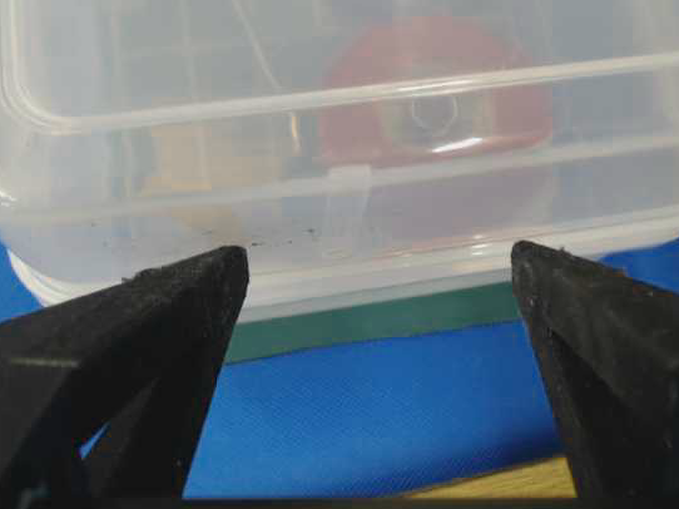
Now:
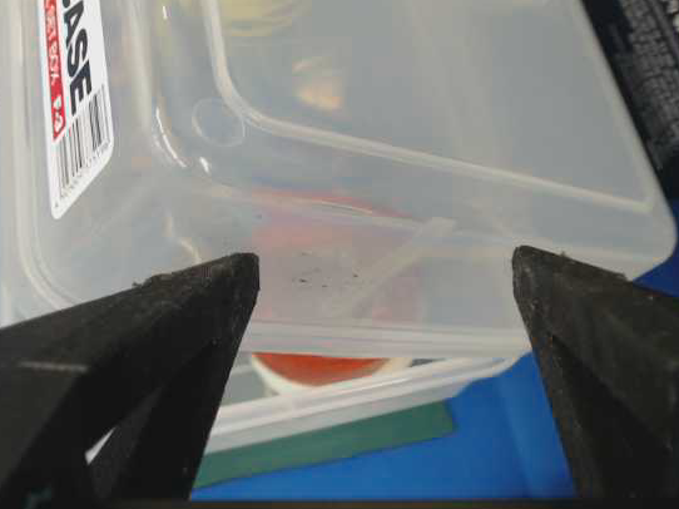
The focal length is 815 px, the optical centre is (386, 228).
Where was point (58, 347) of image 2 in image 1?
on the gripper
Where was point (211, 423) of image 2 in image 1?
on the gripper
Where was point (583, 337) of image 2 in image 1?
on the gripper
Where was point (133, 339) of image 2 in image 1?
on the gripper
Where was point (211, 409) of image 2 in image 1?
on the gripper
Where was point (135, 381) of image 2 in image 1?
on the gripper
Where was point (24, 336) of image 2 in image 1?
on the gripper
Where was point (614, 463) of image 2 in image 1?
on the gripper
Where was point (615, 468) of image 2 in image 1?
on the gripper
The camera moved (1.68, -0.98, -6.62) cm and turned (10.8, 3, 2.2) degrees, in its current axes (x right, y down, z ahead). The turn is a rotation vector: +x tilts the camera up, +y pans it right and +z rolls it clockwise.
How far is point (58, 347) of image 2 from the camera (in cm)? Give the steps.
Match in image 1: it moves with the camera, so can't triangulate
Depth ≈ 9.5 cm
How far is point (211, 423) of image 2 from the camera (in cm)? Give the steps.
Match in image 1: it moves with the camera, so can't triangulate
Depth ≈ 13.3 cm
